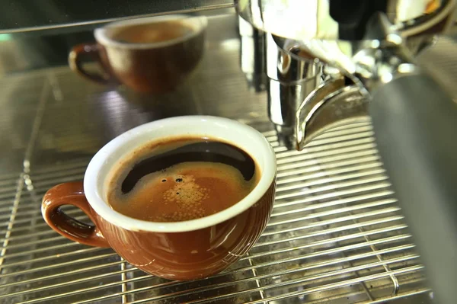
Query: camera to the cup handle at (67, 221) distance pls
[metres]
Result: Around 0.334 m.
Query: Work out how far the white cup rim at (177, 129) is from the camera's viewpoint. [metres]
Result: Around 0.359 m.
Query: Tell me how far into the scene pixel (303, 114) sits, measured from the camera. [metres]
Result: Around 0.344 m.
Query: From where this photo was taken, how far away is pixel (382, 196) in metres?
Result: Around 0.375 m.
